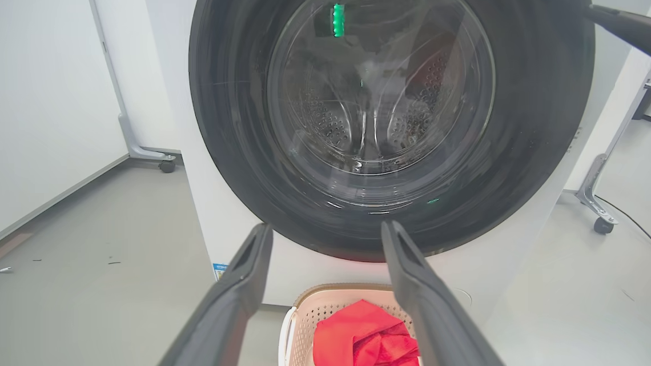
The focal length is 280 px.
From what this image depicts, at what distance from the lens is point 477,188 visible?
1.213ft

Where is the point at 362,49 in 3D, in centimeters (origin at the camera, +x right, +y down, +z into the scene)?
(4.8, -17.1, 37.0)

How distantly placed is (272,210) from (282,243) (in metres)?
0.091

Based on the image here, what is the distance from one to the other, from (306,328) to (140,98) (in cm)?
95.4

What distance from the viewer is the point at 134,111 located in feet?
3.238

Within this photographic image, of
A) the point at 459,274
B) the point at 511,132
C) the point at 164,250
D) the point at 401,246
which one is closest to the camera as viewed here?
the point at 401,246

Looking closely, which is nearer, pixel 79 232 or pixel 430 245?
pixel 430 245

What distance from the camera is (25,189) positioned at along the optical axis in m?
0.701

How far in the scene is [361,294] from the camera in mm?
487

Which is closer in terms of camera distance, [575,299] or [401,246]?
[401,246]

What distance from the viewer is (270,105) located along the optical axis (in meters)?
0.391

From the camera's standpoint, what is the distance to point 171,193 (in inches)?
38.73

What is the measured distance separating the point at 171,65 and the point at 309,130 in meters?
0.201

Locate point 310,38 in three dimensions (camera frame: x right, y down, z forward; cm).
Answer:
(-1.8, -18.0, 35.8)

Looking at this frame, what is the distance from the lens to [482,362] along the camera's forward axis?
53 mm

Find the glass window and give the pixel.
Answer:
(380, 94)

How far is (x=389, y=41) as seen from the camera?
14.11 inches

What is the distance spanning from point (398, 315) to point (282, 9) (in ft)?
1.664
